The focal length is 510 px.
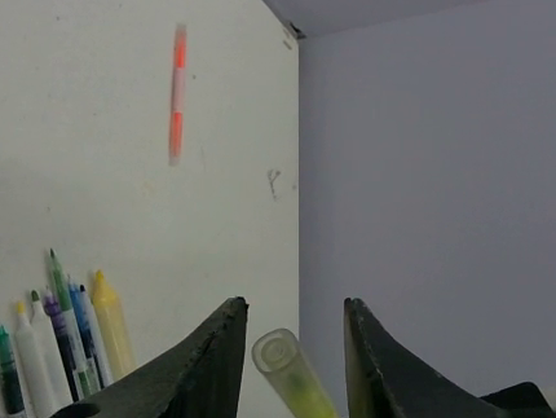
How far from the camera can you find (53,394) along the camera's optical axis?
14.10 inches

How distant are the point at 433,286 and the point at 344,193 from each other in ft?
0.69

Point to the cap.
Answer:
(282, 365)

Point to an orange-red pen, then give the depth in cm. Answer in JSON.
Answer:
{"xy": [176, 93], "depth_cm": 53.2}

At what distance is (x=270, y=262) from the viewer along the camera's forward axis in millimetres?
698

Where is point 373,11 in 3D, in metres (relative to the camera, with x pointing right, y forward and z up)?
(0.157, 0.825, 0.325)

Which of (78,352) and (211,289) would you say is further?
(211,289)

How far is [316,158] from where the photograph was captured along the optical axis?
0.86 m

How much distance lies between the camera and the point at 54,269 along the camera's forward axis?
0.38 m

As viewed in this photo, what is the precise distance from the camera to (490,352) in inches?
27.02

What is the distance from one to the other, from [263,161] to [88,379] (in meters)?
0.39

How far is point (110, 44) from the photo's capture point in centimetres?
45.3

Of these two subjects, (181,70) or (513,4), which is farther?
(513,4)

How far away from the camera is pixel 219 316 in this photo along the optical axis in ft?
0.43

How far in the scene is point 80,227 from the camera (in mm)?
406

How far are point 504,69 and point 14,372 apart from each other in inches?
29.20

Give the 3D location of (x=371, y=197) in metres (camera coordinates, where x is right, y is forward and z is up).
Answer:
(0.152, 0.808, 0.019)

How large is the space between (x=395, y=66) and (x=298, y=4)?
0.19m

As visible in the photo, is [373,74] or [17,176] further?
[373,74]
